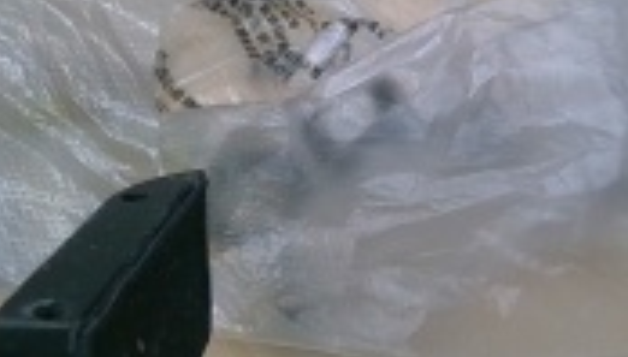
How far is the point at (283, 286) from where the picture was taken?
0.145 metres
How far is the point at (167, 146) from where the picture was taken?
0.154 metres
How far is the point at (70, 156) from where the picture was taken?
0.155 metres
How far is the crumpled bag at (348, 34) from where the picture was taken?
0.224 metres
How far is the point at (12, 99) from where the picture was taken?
0.155 metres
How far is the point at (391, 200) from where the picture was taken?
0.153 metres
